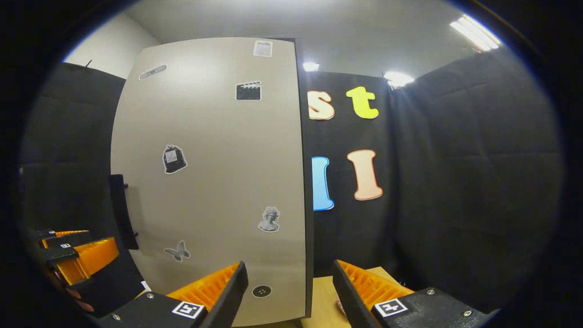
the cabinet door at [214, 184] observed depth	28.1cm
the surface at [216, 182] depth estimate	28.3cm
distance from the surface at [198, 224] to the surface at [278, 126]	24.3cm
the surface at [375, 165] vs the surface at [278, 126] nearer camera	the surface at [278, 126]
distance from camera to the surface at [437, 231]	64.4cm
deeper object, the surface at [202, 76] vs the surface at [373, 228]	the surface at [373, 228]
